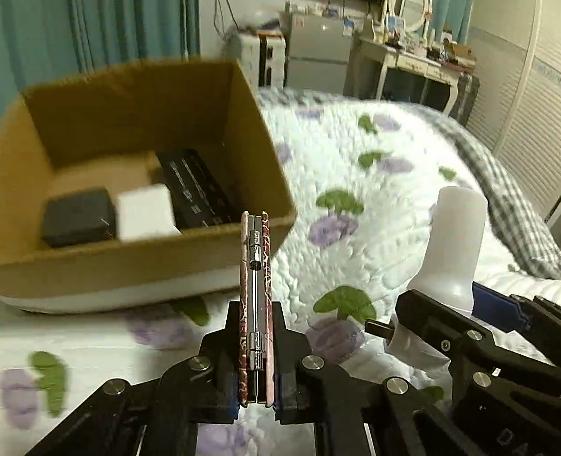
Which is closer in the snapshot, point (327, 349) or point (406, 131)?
point (327, 349)

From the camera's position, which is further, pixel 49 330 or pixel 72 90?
pixel 72 90

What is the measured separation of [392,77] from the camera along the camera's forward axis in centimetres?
179.2

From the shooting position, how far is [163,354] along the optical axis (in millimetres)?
158

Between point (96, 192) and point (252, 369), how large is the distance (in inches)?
7.91

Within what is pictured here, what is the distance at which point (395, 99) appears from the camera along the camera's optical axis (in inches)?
71.38

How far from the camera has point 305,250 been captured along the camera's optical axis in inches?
9.90

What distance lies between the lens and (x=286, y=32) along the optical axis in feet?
4.30

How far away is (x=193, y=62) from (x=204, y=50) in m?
1.83

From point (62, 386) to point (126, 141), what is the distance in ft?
0.81

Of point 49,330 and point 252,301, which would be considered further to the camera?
point 49,330

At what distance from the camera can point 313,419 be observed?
0.205ft

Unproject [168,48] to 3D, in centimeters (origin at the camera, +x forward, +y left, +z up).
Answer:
(154.6, 75.7, 130.4)

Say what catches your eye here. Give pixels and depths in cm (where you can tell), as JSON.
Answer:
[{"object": "white block", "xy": [147, 212], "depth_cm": 20.7}, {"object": "mirror", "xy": [412, 4]}, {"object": "long black box", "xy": [196, 189], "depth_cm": 22.6}, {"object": "open cardboard box", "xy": [120, 265], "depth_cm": 12.2}, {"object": "black block", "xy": [79, 223], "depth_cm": 17.4}]

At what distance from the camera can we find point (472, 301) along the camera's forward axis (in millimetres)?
117

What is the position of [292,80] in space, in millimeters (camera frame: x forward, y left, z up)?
(1523, -93, 903)

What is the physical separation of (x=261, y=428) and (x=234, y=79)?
0.28 m

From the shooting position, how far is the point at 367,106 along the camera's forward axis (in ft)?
1.30
